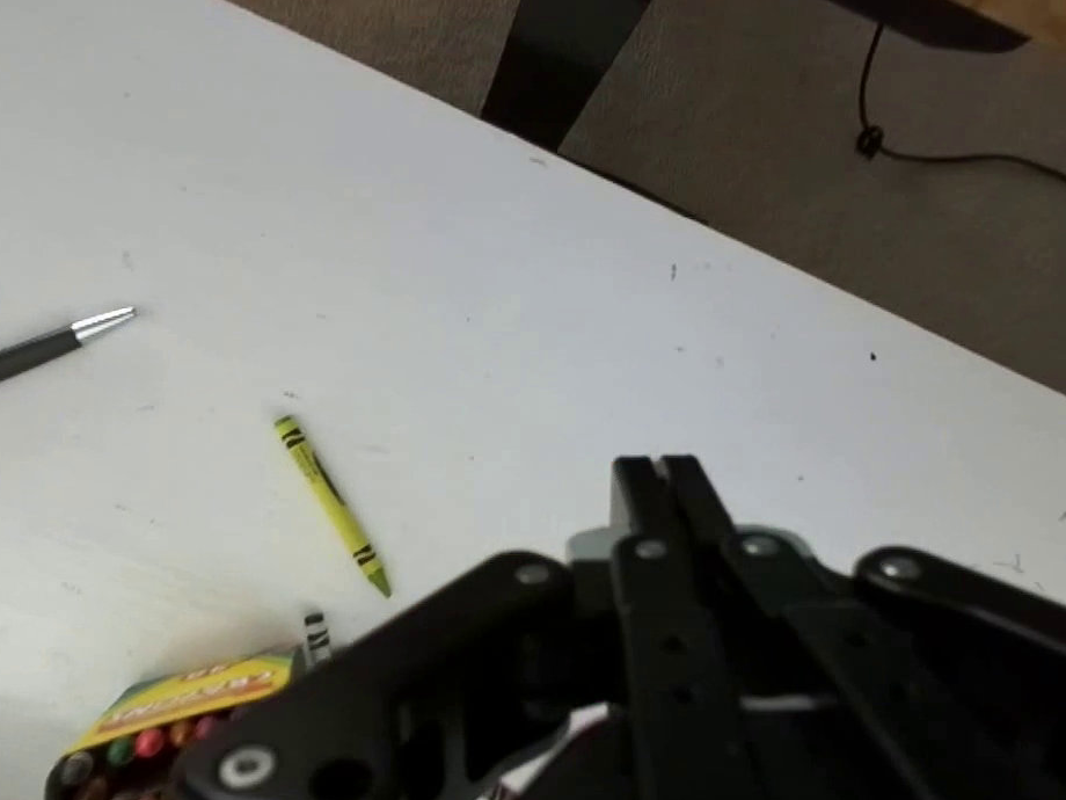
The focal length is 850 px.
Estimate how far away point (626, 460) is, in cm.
16.1
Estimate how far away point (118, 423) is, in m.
0.368
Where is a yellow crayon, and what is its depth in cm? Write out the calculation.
Pixel: (287, 429)
Edge pixels: (281, 417), (389, 595)
Size in pixels = √((389 − 281)² + (595 − 417)²) = 208 px
Physical size ≈ 9.2 cm
Depth = focal length × physical size / size in pixels = 850 × 9.2 / 208 = 37.6 cm
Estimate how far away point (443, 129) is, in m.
0.403
